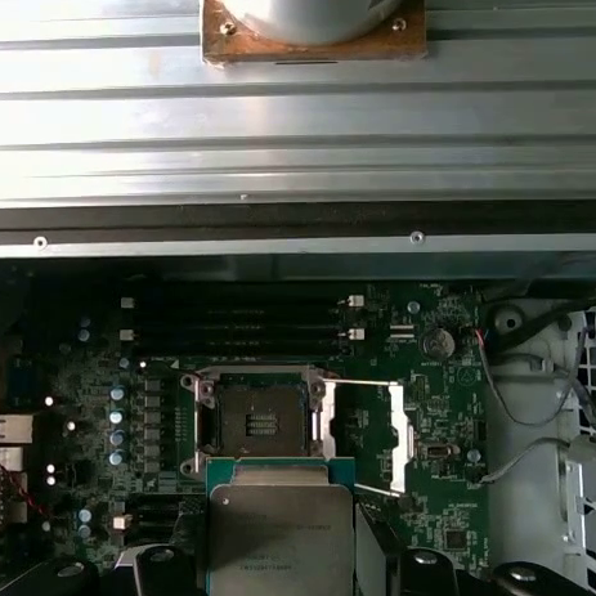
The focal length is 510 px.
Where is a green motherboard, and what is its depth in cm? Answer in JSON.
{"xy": [115, 354], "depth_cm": 33.4}
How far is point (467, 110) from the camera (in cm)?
35.1
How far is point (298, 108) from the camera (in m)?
0.356
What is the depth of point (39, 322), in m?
0.337
